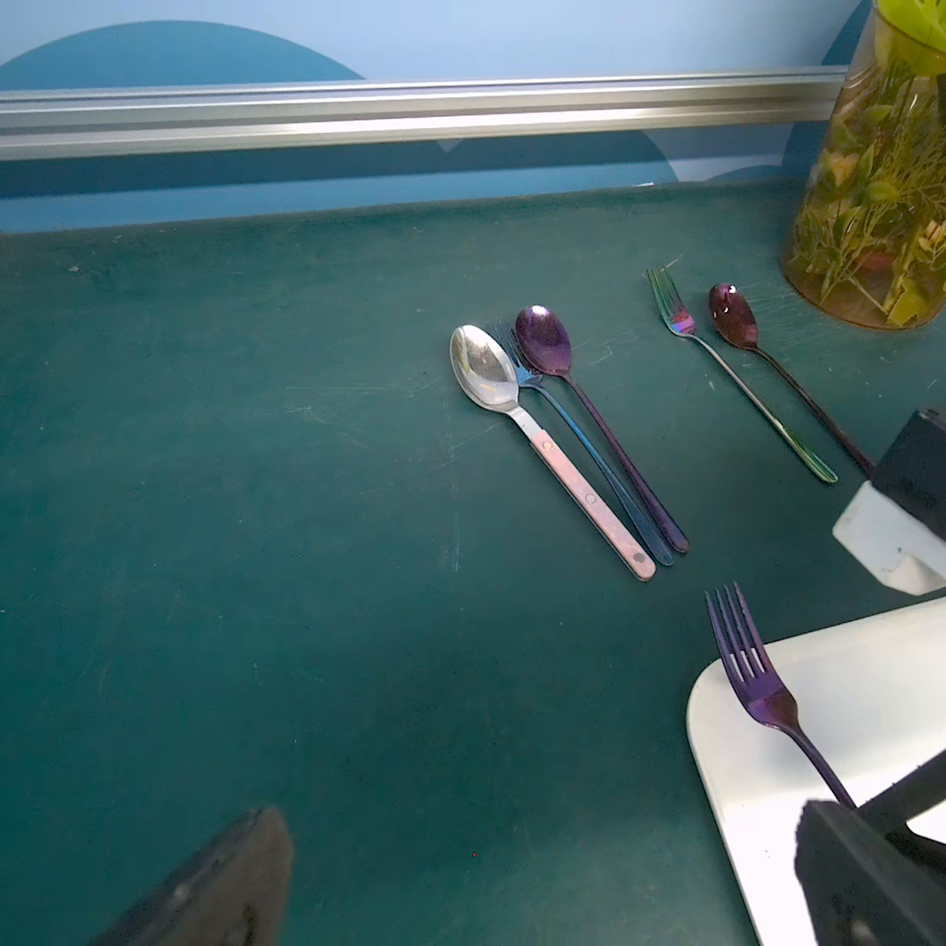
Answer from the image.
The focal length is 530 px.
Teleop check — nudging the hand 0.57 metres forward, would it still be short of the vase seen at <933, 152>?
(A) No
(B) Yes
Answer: A
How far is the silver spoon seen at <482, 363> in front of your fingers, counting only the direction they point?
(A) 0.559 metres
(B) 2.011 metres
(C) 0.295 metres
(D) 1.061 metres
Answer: C
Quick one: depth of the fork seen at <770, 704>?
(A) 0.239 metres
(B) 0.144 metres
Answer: A
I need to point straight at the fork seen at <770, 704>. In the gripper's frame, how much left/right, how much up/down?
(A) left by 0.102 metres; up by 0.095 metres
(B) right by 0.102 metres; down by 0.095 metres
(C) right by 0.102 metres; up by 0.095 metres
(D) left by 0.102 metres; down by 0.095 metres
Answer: B
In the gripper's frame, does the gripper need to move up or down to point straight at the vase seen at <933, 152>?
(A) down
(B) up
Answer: B
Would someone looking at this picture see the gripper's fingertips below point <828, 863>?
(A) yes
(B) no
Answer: B
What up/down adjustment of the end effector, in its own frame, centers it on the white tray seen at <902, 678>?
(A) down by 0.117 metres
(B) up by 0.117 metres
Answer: A
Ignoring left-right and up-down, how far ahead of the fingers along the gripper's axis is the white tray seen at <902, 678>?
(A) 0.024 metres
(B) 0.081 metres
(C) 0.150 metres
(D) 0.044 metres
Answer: C
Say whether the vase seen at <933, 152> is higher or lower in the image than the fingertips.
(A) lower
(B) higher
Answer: B
